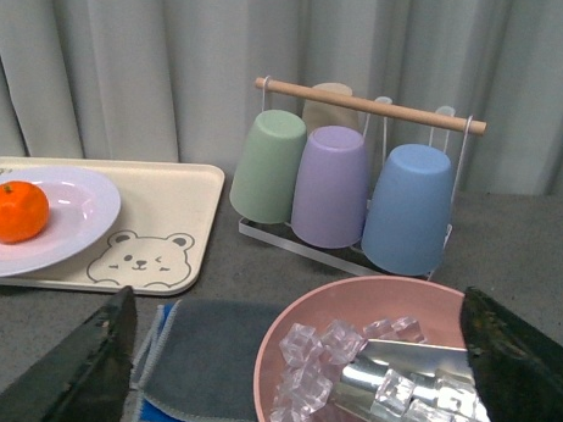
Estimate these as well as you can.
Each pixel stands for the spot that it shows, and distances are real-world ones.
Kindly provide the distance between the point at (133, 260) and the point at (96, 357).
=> 0.489m
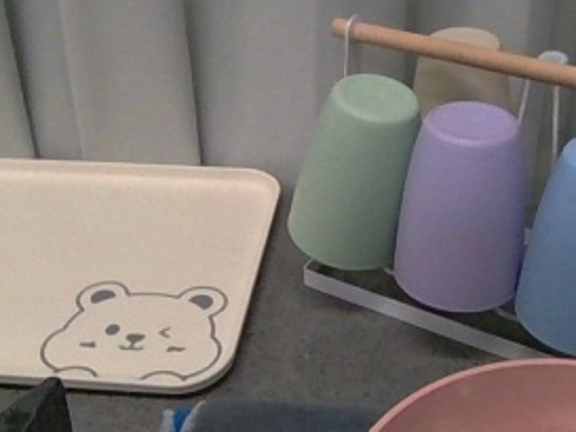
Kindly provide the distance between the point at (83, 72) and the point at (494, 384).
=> 0.446m
